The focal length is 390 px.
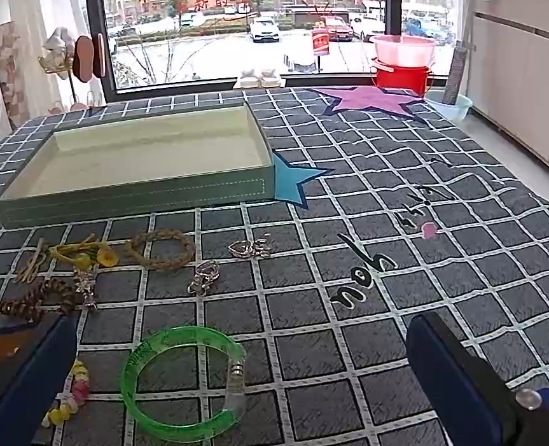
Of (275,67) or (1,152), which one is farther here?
(275,67)

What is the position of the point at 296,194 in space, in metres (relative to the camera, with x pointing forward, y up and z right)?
(0.382, 0.028, 0.022)

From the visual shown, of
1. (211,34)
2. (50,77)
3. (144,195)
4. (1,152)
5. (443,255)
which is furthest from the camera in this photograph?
(211,34)

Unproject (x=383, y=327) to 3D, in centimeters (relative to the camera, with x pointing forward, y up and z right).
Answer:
(24.2, -6.8, 7.1)

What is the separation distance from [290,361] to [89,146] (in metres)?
0.43

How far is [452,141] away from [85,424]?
51.4 cm

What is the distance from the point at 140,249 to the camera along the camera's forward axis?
31.4 cm

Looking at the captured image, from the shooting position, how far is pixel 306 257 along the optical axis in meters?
0.30

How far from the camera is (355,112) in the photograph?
1.878 feet

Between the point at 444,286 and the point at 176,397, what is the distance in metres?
0.20

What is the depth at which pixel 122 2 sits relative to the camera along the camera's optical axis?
1.88 m

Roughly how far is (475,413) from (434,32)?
251.5 cm

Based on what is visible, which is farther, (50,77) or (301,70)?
(301,70)

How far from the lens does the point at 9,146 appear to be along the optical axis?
537 millimetres

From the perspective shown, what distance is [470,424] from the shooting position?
0.07 m

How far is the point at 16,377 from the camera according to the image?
6.7 cm

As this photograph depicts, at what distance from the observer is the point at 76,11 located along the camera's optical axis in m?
1.73

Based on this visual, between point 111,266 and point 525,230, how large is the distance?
1.216 feet

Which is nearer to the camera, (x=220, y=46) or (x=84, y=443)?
(x=84, y=443)

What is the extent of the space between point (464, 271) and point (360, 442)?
162mm

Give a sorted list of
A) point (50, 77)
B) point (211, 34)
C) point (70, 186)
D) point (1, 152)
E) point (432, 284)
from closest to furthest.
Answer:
point (432, 284) < point (70, 186) < point (1, 152) < point (50, 77) < point (211, 34)

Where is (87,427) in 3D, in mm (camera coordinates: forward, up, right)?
(180, -117, -102)

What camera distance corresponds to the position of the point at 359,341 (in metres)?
0.23
